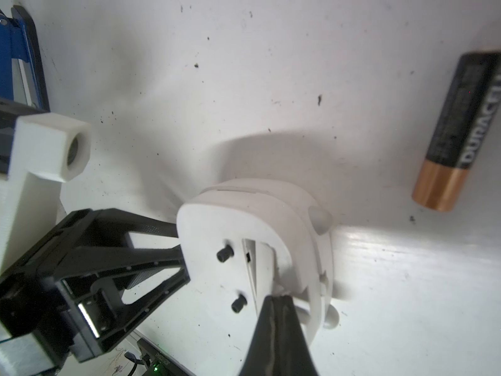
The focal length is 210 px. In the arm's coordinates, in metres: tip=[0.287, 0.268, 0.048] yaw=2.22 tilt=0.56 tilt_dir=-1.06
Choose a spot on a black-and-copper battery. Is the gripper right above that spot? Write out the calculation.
Black-and-copper battery: pixel (483, 76)
Going straight down, the gripper lands at: (312, 250)
Gap right in the picture ≈ 0.052 m
Gap up in the picture ≈ 0.088 m
Picture right, in the arm's axes = (cos(yaw), sin(yaw)) = (cos(2.22), sin(2.22)) = (-0.605, 0.797)
Picture up, in the arm's axes = (-sin(yaw), cos(yaw)) = (-0.797, -0.605)
Move = gap right * picture right + gap up * picture up = 0.052 * (-0.605, 0.797) + 0.088 * (-0.797, -0.605) = (-0.102, -0.012) m
Goal = tip + move = (0.287, 0.268) + (-0.102, -0.012) = (0.185, 0.256) m
Length of the move = sqrt((-0.102)^2 + (-0.012)^2) = 0.103 m
Lined up (within 0.02 m)? 0.103 >= 0.02, so no
